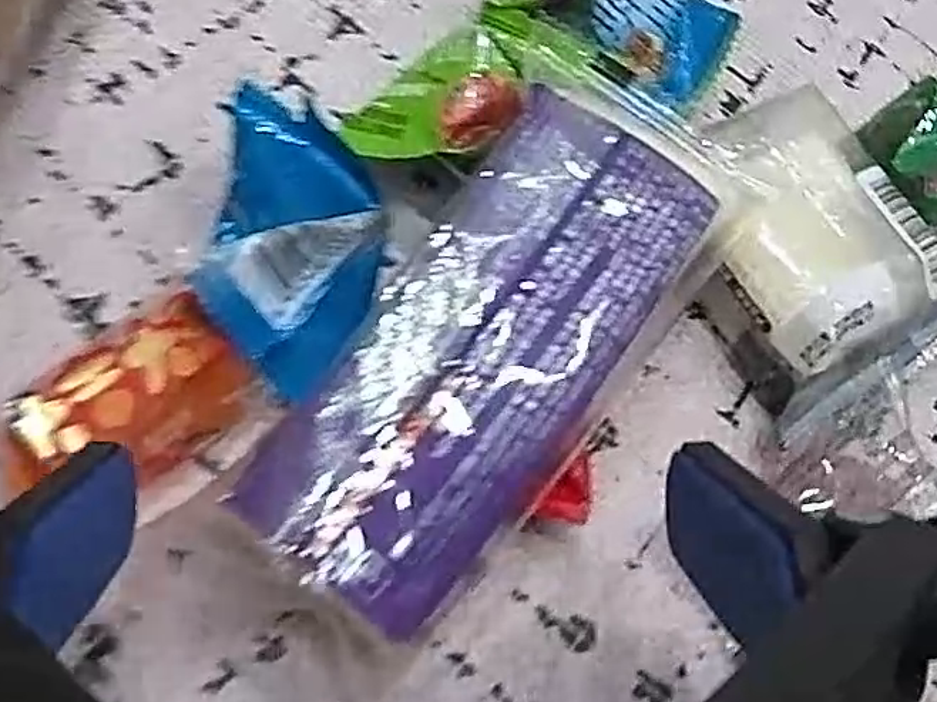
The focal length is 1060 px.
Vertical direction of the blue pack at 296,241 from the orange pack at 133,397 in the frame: up
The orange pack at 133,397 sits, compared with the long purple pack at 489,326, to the left in the photo.
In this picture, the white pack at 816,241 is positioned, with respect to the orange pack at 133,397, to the right.
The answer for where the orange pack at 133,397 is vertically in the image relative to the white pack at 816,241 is down.
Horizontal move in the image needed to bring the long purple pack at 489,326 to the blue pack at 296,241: left.
